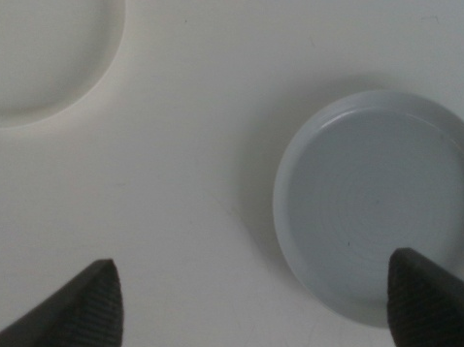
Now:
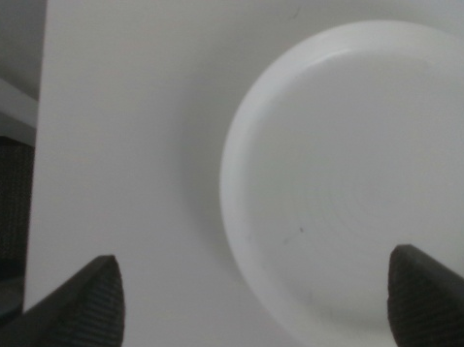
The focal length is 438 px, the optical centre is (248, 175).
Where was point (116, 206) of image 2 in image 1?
out of view
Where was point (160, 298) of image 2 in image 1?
out of view
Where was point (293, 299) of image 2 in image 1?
out of view
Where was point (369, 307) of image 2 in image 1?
[9, 105]
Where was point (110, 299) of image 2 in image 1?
on the gripper
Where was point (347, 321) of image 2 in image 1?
out of view
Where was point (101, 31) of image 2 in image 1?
out of view
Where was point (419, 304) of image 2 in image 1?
on the gripper
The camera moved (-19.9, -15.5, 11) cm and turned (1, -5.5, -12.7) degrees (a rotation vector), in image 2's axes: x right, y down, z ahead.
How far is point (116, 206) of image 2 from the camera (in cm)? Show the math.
In image 1: out of view, so can't triangulate
Estimated depth ≈ 24.8 cm
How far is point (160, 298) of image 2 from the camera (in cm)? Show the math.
In image 1: out of view, so can't triangulate
Estimated depth ≈ 24.2 cm
